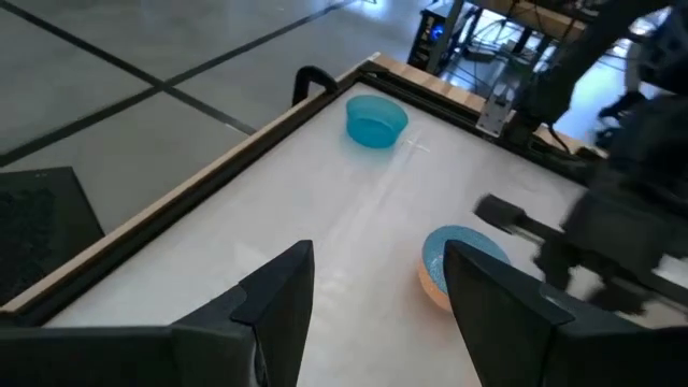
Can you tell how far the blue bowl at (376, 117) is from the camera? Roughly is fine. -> approximately 26 inches
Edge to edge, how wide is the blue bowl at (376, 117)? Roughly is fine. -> approximately 4 inches
